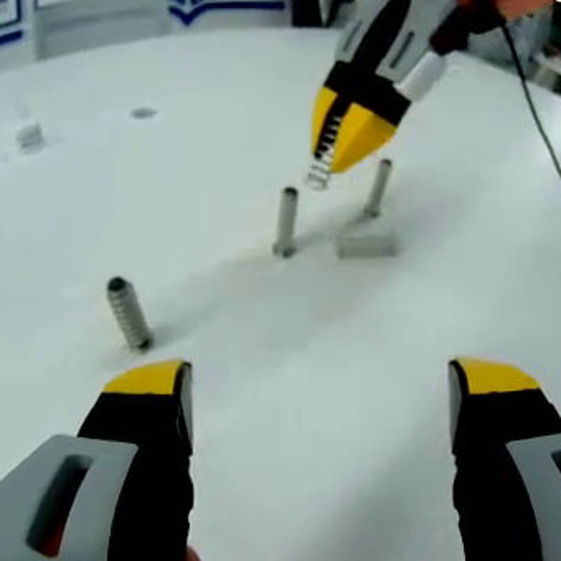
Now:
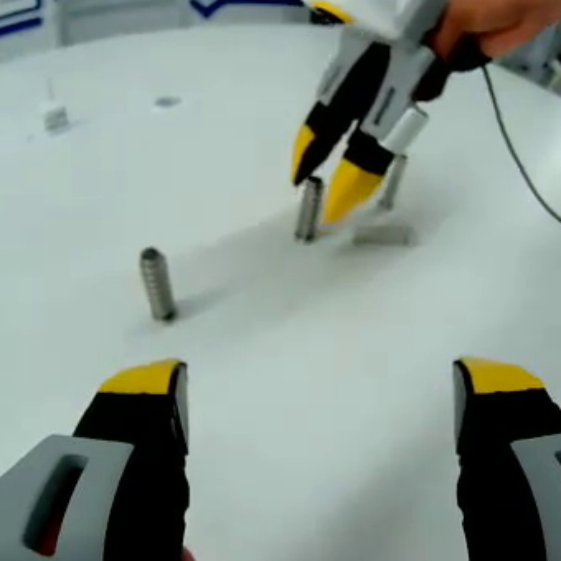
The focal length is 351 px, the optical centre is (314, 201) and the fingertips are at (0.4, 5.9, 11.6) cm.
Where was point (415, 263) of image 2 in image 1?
[403, 273]
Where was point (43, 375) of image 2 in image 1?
[21, 407]
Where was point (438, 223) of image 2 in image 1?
[426, 228]
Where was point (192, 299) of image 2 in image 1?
[168, 326]
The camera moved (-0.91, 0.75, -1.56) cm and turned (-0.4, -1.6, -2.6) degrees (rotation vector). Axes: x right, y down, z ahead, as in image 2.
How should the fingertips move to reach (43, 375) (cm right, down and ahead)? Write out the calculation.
Same point in image 1: (21, 407)
Lens distortion: too large to triangulate
Estimated depth ≈ 14.7 cm
Right of the camera ≈ -16.6 cm
Down from the camera ≈ 10.7 cm
Offset = (right, down, depth) − fingertips = (-16.6, 10.7, 14.7) − (0.4, 5.9, 11.6) = (-17.0, 4.8, 3.1) cm
Between the fingers? no
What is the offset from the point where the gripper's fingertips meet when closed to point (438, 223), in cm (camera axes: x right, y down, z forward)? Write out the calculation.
Same point in image 1: (426, 228)
Lens distortion: small
Corrected for the turn = (426, 228) rotated by (0.4, 1.6, 2.6) degrees = (436, 231)
Parallax in y = 231 − 223 = 8 px, too small to triangulate
Estimated depth ≈ 33.8 cm
Right of the camera ≈ 12.4 cm
Down from the camera ≈ 2.2 cm
Offset = (right, down, depth) − fingertips = (12.4, 2.2, 33.8) − (0.4, 5.9, 11.6) = (12.0, -3.7, 22.2) cm
Between the fingers? no
